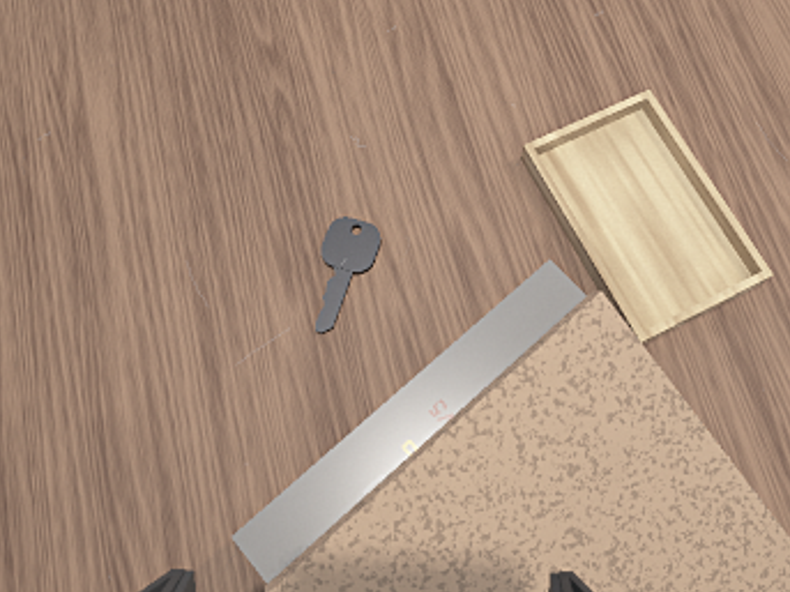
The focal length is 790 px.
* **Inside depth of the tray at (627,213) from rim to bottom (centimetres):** 0.8 centimetres
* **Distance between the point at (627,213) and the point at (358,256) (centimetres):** 10.1 centimetres
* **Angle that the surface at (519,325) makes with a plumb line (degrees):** 90°
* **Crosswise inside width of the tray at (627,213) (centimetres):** 4.9 centimetres
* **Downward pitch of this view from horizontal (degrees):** 72°
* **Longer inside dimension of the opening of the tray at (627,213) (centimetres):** 7.8 centimetres
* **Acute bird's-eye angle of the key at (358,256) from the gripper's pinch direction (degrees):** 74°
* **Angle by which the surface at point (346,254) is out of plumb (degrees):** 89°
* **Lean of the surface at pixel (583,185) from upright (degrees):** 90°
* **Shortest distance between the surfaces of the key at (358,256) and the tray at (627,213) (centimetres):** 6.2 centimetres
